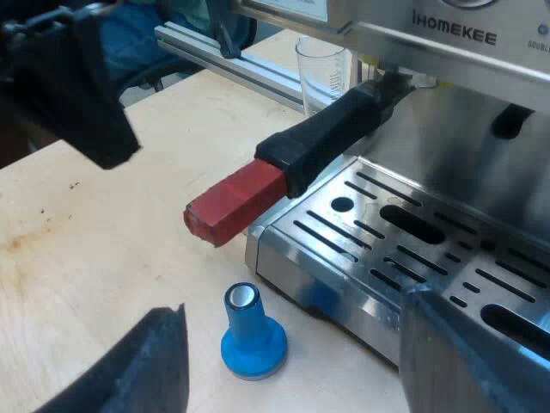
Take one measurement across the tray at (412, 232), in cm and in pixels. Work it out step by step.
Actual size ≈ 17.6 cm
Edges: (283, 215), (500, 319)
Size in the image = √((500 − 283)² + (319 − 215)²) = 241 px
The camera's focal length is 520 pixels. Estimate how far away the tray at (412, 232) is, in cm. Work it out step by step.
Distance = focal length × actual size ÷ size in the image = 520 × 17.6 ÷ 241 = 38.0 cm
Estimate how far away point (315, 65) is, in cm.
50.8
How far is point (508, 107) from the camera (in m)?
0.34
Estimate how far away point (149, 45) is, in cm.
128.1
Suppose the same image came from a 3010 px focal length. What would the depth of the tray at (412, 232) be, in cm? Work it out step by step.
Distance = focal length × actual size ÷ size in the image = 3010 × 17.6 ÷ 241 = 219.8 cm
